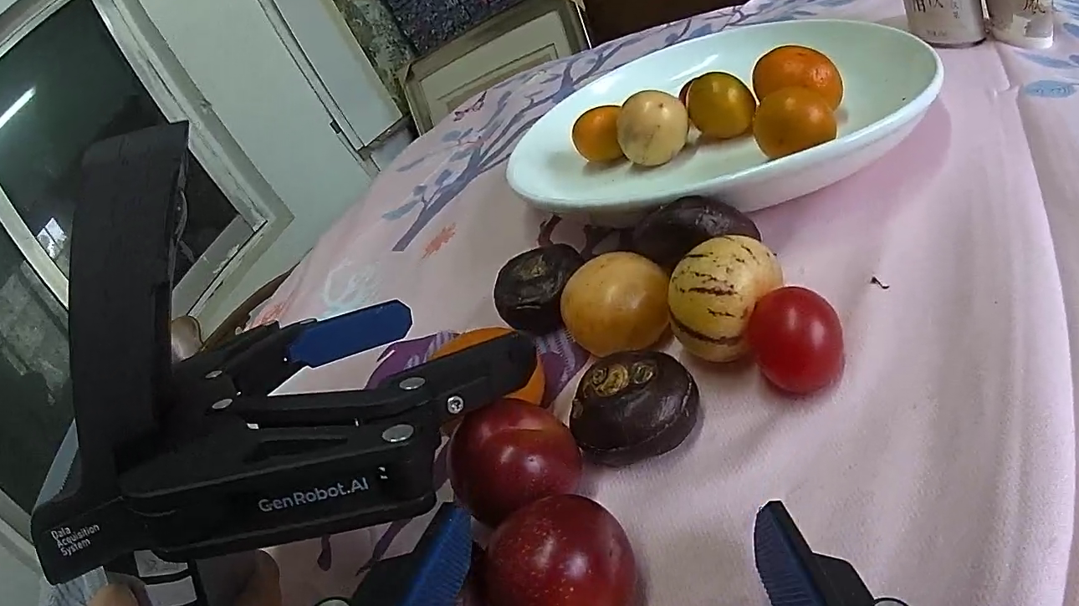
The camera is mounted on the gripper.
### narrower than 0.02 m, the dark purple fruit located at (636, 402)?
No.

### Longest side of the striped pale fruit located at (720, 282) — how long? I need it in meters.
About 0.040 m.

### Say which is nearer to the lens: the white plate or the yellow fruit located at (795, 119).
The yellow fruit.

